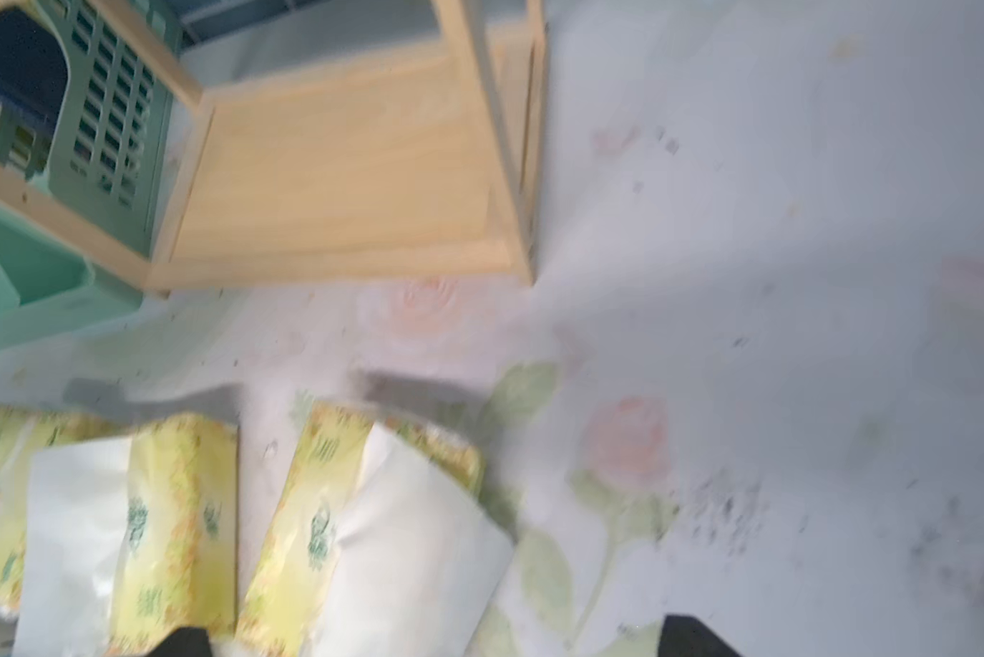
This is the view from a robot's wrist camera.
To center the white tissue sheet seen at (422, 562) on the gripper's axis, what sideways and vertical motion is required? Left 0.1 centimeters and down 8.9 centimeters
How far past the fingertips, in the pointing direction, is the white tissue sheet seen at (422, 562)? Approximately 10.1 centimeters
